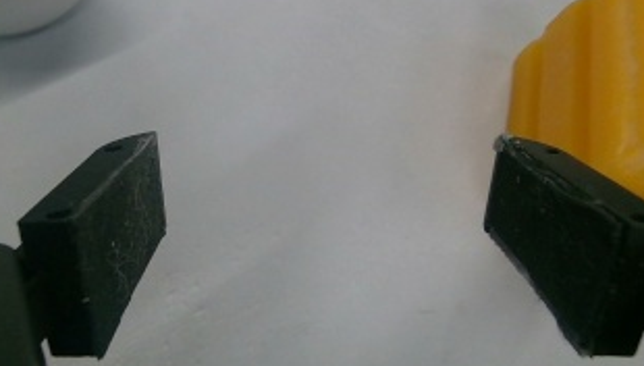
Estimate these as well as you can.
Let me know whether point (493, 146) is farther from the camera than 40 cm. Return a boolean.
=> False
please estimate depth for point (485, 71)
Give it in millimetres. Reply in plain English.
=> Point (485, 71) is at a depth of 246 mm.
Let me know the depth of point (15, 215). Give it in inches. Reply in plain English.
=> The estimated depth of point (15, 215) from the camera is 6.4 in.
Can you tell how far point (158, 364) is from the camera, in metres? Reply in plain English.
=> From where the picture was taken, point (158, 364) is about 0.155 m away.
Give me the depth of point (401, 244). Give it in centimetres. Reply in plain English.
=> The camera is separated from point (401, 244) by 19.5 cm.
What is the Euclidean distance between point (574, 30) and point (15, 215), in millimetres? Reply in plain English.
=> The vector from point (574, 30) to point (15, 215) has a length of 241 mm.
